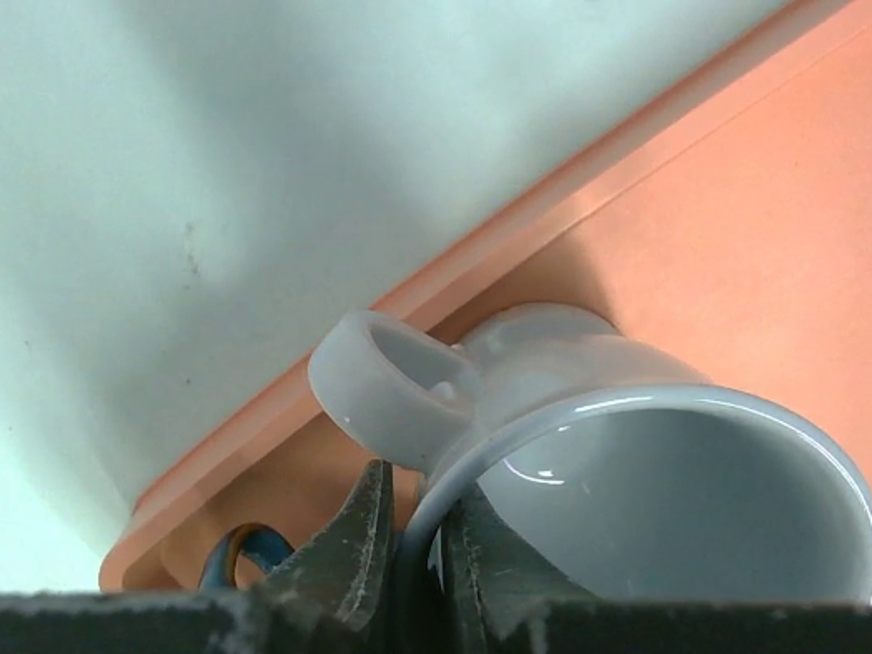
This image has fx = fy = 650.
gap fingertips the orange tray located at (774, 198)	12.9 centimetres
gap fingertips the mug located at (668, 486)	6.4 centimetres
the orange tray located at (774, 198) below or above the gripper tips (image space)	above
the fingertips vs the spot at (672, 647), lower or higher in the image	higher
